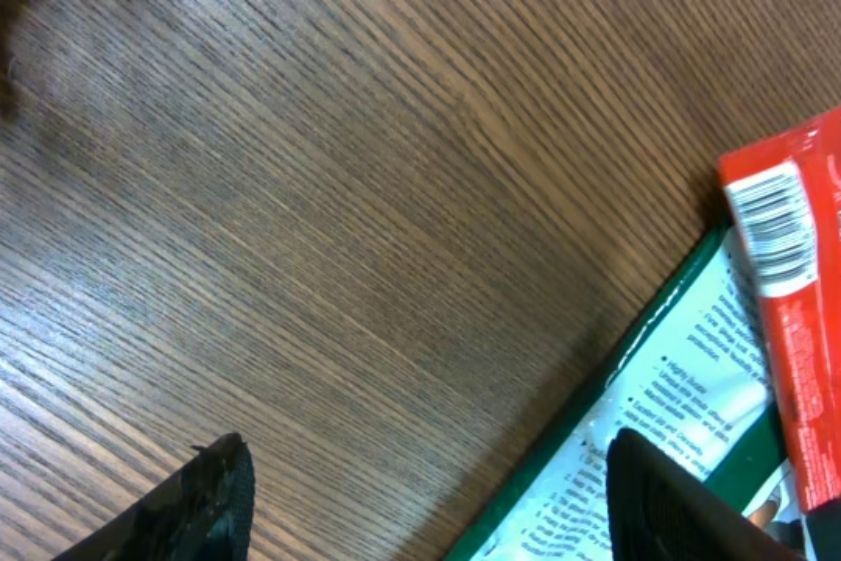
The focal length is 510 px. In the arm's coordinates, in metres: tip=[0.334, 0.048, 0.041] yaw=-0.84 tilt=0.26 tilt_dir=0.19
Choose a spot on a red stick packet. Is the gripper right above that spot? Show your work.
Red stick packet: pixel (788, 176)
Where the gripper would land: (414, 353)
Gap right in the image ≈ 0.092 m
Gap up in the image ≈ 0.052 m
Image right, in the arm's axes = (cos(yaw), sin(yaw)) = (cos(-0.84), sin(-0.84)) = (0.667, -0.745)
Image up, in the arm's axes = (-sin(yaw), cos(yaw)) = (0.745, 0.667)
Move = gap right * image right + gap up * image up = 0.092 * (0.667, -0.745) + 0.052 * (0.745, 0.667) = (0.100, -0.034) m
Target = tip + move = (0.334, 0.048) + (0.100, -0.034) = (0.434, 0.014) m
Distance to move = sqrt(0.100^2 + (-0.034)^2) = 0.106 m
Lined up (within 0.02 m)? 0.106 >= 0.02, so no
